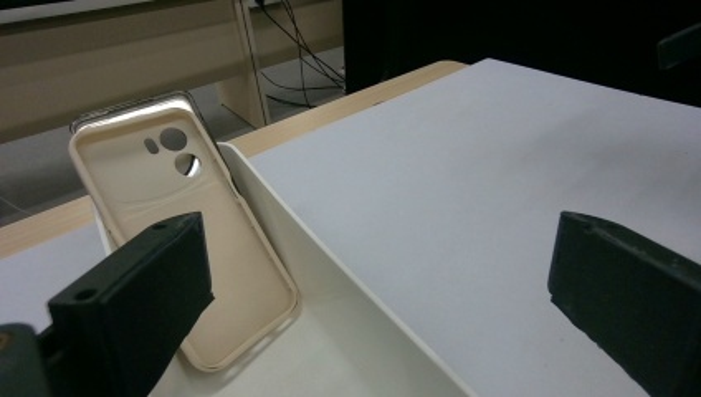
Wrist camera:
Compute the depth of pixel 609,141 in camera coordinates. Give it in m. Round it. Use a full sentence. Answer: The range from the camera to pixel 609,141 is 0.42 meters.
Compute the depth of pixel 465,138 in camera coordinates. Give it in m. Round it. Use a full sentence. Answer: The range from the camera to pixel 465,138 is 0.44 meters.
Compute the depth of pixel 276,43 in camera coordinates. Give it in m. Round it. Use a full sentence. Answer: The range from the camera to pixel 276,43 is 1.67 meters.
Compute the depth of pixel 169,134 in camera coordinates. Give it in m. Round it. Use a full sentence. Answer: The range from the camera to pixel 169,134 is 0.26 meters.
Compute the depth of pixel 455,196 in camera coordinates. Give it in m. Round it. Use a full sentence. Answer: The range from the camera to pixel 455,196 is 0.36 meters.
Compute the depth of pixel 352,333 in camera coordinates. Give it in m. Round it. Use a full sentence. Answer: The range from the camera to pixel 352,333 is 0.20 meters.
